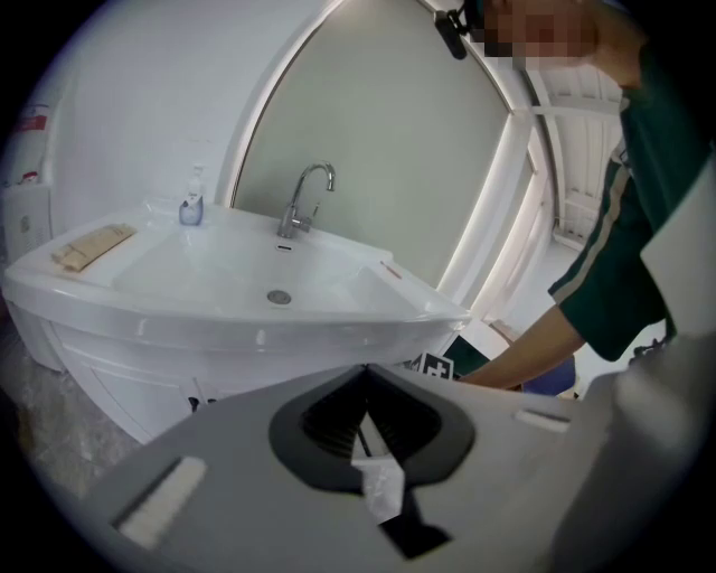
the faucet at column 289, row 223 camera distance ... 0.50 m
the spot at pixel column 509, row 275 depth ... 1.72 m
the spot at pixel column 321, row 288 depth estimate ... 0.58 m
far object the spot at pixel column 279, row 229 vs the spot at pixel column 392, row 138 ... The spot at pixel column 392, row 138
